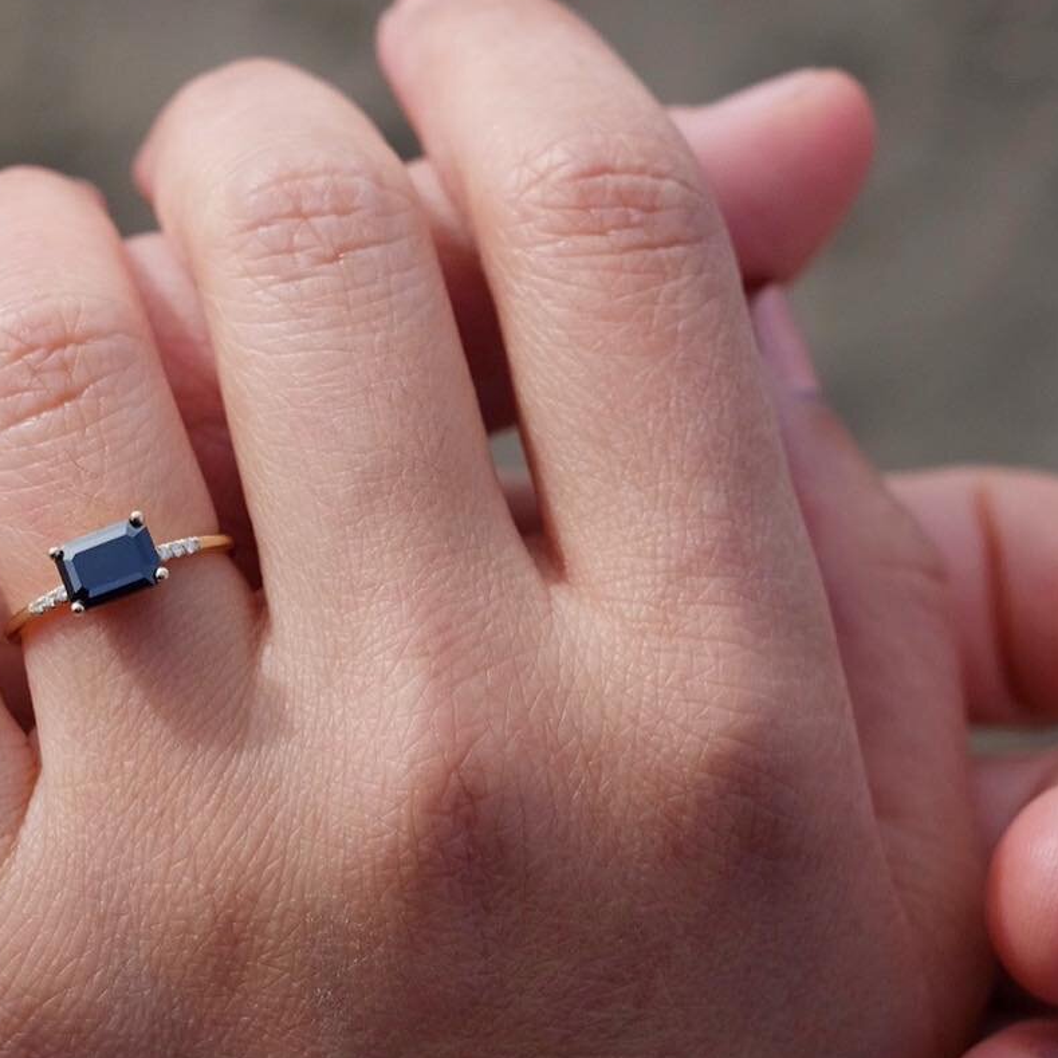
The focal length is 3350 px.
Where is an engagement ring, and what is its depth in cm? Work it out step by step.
Position in the image: (109, 569)
Edges: (6, 626), (225, 538)
Size in pixels = √((225 - 6)² + (626 - 538)²) = 236 px
Actual size ≈ 1.9 cm
Distance from the camera = focal length · actual size / size in pixels = 3350 · 1.9 / 236 = 27.0 cm
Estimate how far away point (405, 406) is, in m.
0.274
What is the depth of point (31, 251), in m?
0.285
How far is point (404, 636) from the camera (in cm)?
27.2
